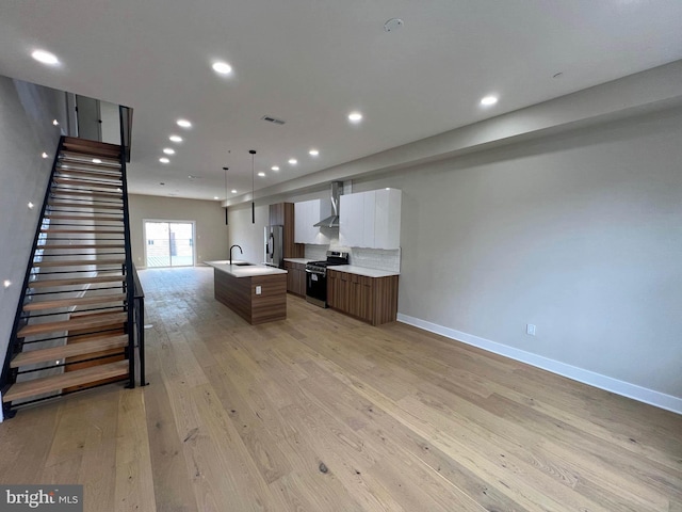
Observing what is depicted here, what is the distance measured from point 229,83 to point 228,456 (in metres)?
3.21

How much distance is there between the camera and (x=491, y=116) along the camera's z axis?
3.24 metres

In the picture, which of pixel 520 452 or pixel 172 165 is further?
pixel 172 165

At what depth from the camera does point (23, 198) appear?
290cm

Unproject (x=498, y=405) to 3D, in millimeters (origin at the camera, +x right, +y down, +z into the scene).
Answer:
(1491, 1420, 2521)

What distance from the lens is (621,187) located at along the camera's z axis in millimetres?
2699

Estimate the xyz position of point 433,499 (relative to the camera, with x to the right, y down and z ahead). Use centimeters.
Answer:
(56, 147, 160)

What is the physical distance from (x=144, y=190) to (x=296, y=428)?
34.7 ft

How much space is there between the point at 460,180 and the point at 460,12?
2.52 metres

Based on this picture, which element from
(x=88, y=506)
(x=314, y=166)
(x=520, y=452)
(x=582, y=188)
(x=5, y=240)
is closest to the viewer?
(x=88, y=506)

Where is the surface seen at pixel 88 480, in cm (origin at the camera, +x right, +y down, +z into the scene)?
(-157, 140, 166)

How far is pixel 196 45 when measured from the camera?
2.07 m

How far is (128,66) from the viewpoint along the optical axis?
7.73ft

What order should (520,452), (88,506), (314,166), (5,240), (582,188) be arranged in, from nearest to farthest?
1. (88,506)
2. (520,452)
3. (5,240)
4. (582,188)
5. (314,166)

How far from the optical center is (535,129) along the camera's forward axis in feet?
9.65

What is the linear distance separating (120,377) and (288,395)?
6.02ft

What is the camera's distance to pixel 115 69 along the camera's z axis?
94.7 inches

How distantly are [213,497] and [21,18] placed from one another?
11.1ft

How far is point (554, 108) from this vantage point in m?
2.79

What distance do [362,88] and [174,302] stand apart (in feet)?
19.0

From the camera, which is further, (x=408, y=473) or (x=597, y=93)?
(x=597, y=93)

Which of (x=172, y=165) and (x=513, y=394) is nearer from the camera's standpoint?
(x=513, y=394)

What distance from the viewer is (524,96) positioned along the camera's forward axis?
2.76 m
